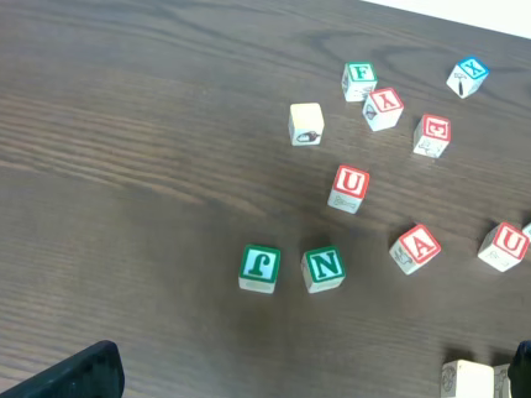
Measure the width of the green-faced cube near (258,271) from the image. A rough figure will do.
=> 1 in
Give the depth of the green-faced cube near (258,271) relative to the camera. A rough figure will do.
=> 13 in
